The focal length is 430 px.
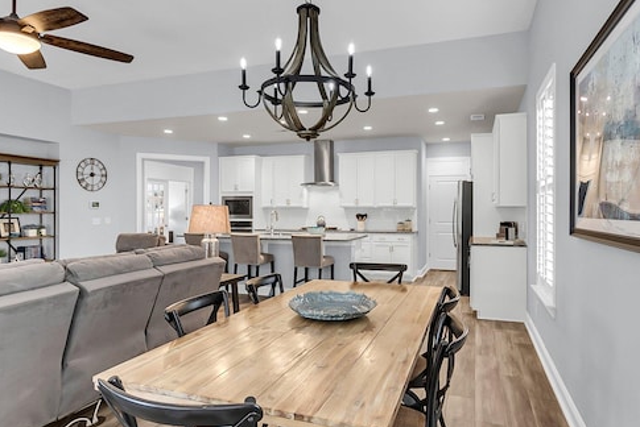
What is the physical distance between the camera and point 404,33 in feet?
13.9

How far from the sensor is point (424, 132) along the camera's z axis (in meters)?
6.88

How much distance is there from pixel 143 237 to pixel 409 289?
14.6ft

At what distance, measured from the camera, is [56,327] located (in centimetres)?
233

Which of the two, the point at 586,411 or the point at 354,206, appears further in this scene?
the point at 354,206

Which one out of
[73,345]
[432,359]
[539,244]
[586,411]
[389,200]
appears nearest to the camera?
[432,359]

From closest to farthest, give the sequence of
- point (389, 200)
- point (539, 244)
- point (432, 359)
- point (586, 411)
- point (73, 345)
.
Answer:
point (432, 359) < point (586, 411) < point (73, 345) < point (539, 244) < point (389, 200)

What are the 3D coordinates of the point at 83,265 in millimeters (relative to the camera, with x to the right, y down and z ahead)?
(-1403, 310, 2608)

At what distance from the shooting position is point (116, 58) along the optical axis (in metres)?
3.48

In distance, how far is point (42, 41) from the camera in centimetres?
323

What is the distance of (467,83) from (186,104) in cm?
353

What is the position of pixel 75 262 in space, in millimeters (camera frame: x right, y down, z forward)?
(-1448, 293, 2605)

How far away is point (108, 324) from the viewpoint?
8.84 ft

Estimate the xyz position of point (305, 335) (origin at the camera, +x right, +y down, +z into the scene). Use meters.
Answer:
(-0.06, 0.51, 1.81)

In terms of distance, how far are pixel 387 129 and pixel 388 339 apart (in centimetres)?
526

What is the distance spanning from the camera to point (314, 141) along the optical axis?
7.83 m

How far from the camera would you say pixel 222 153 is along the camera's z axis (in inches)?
331

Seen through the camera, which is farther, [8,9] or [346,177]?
[346,177]

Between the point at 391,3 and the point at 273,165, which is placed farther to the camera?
the point at 273,165

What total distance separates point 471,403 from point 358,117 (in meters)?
3.98

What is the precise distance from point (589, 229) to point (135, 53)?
16.1 ft

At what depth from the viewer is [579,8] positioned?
7.34ft

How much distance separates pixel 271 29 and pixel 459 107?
2415 mm
